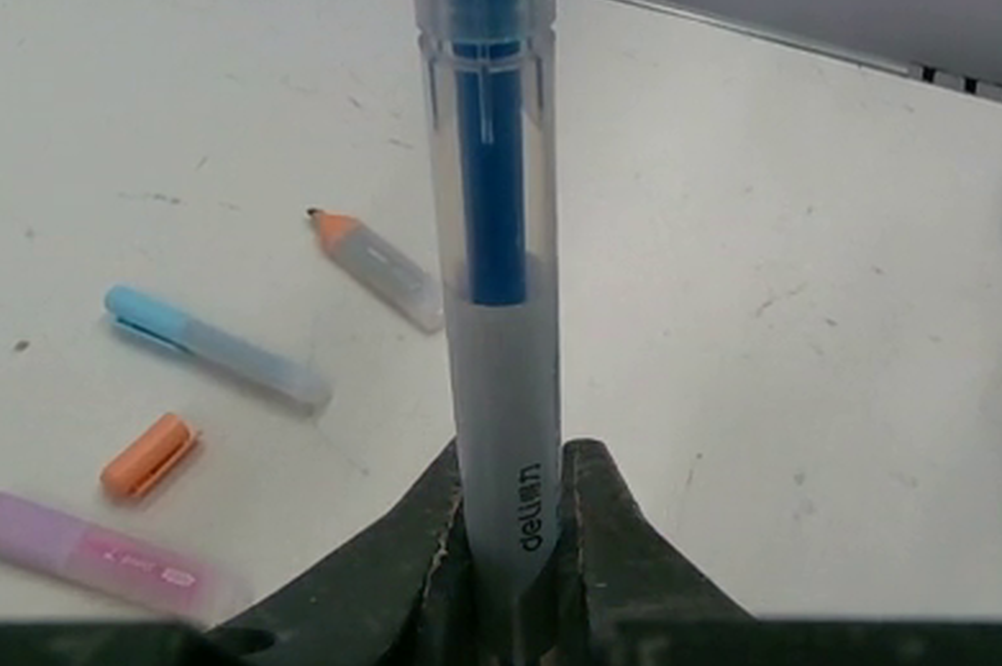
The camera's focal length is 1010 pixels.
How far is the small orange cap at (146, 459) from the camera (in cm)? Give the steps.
Real size ≈ 4.2 cm
Opposite edges: (111, 495), (183, 423)
Size in pixels = √((183 − 111)² + (495 − 423)²) = 102 px
Distance = focal length × real size ÷ size in pixels = 1010 × 4.2 ÷ 102 = 41.6 cm
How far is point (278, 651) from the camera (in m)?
0.072
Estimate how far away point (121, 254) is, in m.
0.519
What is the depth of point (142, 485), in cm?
43.3
